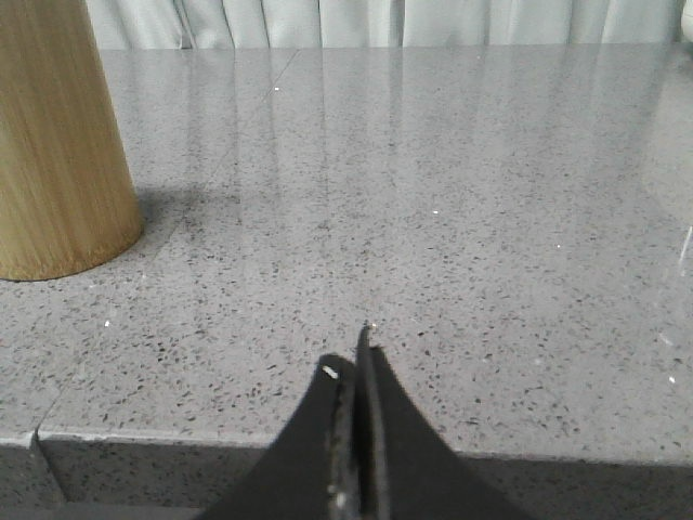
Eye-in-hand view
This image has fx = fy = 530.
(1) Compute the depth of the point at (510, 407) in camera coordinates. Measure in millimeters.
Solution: About 187 millimeters from the camera.
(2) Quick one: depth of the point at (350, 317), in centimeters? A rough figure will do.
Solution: About 23 centimeters from the camera.
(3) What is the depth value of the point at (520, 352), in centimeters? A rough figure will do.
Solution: Estimated at 21 centimeters.
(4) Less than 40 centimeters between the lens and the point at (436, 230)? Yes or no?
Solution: yes
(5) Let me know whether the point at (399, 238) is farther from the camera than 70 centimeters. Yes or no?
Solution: no
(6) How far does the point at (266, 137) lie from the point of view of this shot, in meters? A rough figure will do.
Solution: Maybe 0.43 meters.
